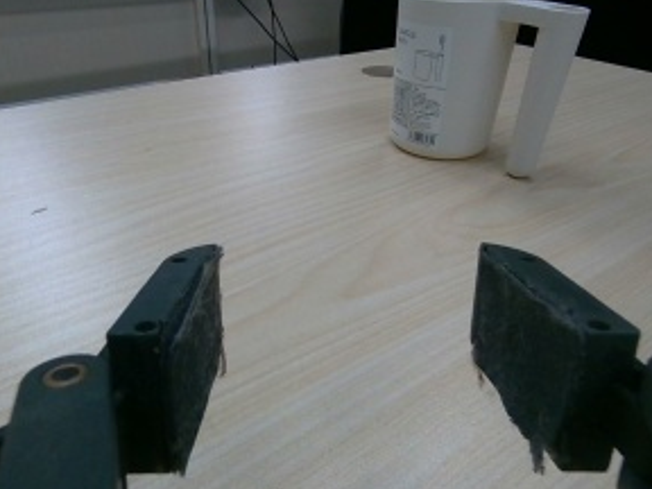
Does the gap between the lens and the mug at [447, 69] exceed 200 millimetres?
Answer: Yes.
Does the camera see the point at [508, 261] from a shorter distance than the point at [284, 62]?
Answer: Yes.
I'm trying to figure out if the point at [352, 311] or the point at [535, 238] is closer to the camera. Which?
Answer: The point at [352, 311].
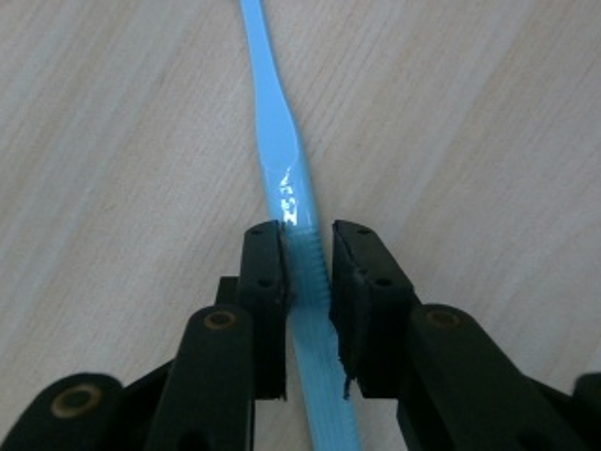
Does the gap between the lens and the toothbrush at [290, 188] exceed 70 millimetres?
Answer: Yes.
